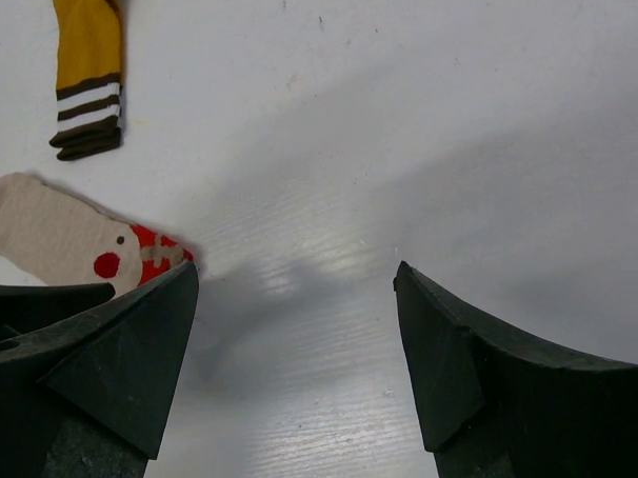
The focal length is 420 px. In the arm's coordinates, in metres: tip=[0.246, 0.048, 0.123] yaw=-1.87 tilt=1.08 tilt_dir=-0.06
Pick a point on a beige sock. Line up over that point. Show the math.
Beige sock: at (48, 235)
Going straight down, the gripper lands at: (379, 281)
Error right in the image ≈ -0.296 m
Error up in the image ≈ 0.041 m
Image right, in the arm's axes = (cos(yaw), sin(yaw)) = (cos(-1.87), sin(-1.87)) = (-0.295, -0.956)
Image up, in the arm's axes = (-sin(yaw), cos(yaw)) = (0.956, -0.295)
Move = error right × image right + error up × image up = -0.296 × (-0.295, -0.956) + 0.041 × (0.956, -0.295) = (0.127, 0.271) m
New position = tip + move = (0.246, 0.048) + (0.127, 0.271) = (0.373, 0.319) m
Distance to move = √(0.127² + 0.271²) = 0.299 m
Lined up to begin with (within 0.02 m)? 0.299 ≥ 0.02, so no
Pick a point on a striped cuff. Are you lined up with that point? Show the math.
Striped cuff: at (85, 120)
Going straight down, the gripper lands at: (379, 281)
Error right in the image ≈ -0.257 m
Error up in the image ≈ 0.141 m
Image right, in the arm's axes = (cos(yaw), sin(yaw)) = (cos(-1.87), sin(-1.87)) = (-0.295, -0.956)
Image up, in the arm's axes = (-sin(yaw), cos(yaw)) = (0.956, -0.295)
Move = error right × image right + error up × image up = -0.257 × (-0.295, -0.956) + 0.141 × (0.956, -0.295) = (0.211, 0.204) m
New position = tip + move = (0.246, 0.048) + (0.211, 0.204) = (0.457, 0.252) m
Distance to move = √(0.211² + 0.204²) = 0.293 m
Lined up (within 0.02 m)? 0.293 ≥ 0.02, so no
